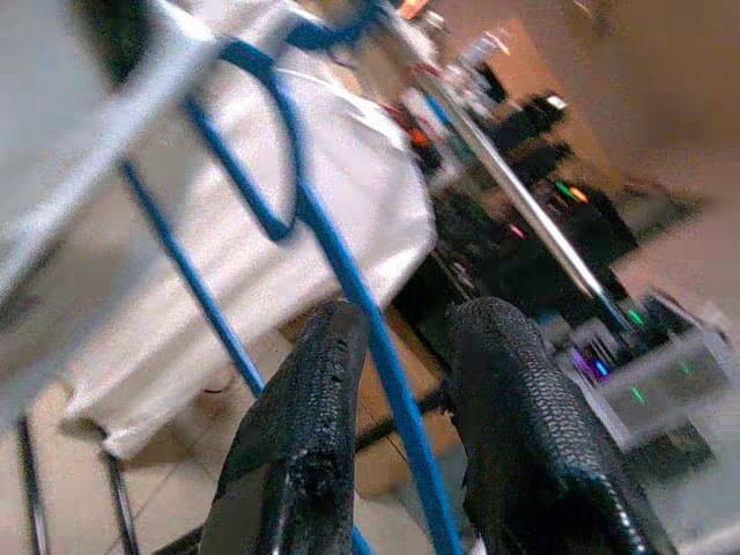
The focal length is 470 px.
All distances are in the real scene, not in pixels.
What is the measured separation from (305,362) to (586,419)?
4.2 centimetres

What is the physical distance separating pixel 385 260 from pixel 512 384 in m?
0.667

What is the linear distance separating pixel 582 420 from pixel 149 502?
41.08 inches

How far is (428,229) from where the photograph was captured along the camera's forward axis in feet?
2.428

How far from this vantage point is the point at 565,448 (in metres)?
0.058

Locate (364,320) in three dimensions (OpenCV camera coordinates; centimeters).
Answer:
(-0.1, 1.0, 9.4)

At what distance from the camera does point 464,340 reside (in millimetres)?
87

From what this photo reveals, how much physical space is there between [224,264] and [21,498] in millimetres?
504

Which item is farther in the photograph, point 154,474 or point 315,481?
point 154,474

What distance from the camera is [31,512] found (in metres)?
0.746

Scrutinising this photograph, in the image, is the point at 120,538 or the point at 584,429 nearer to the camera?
the point at 584,429

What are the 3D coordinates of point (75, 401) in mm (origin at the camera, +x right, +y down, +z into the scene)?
(-559, 245, 870)

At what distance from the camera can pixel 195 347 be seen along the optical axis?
811mm

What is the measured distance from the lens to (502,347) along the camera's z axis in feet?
0.246

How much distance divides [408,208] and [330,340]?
65.2 centimetres

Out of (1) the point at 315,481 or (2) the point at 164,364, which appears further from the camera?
(2) the point at 164,364

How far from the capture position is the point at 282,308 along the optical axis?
2.565ft

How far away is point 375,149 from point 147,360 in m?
0.541

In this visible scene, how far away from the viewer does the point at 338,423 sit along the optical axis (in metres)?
0.066

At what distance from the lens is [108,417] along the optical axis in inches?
34.61

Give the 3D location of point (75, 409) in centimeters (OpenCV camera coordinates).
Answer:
(-55.9, 26.0, 87.0)
